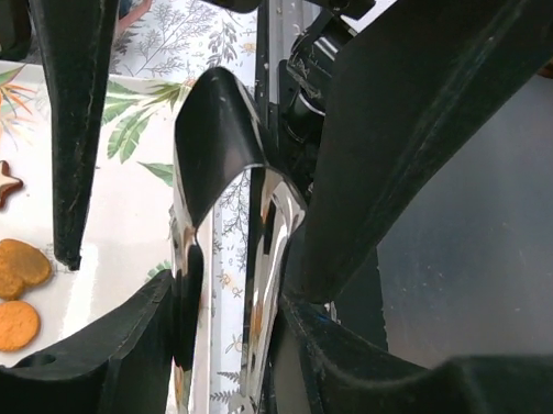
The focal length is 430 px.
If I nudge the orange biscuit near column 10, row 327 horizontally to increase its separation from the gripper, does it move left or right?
left
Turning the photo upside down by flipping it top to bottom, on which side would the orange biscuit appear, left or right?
left
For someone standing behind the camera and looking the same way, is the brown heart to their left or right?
left
